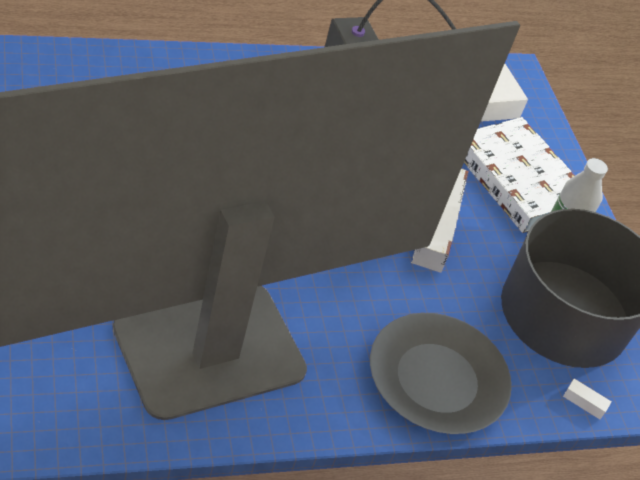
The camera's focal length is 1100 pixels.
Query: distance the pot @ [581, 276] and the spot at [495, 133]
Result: 1 ft.
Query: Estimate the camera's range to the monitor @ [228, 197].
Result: 4 ft.
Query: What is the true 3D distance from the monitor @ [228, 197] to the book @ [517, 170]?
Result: 2 ft.
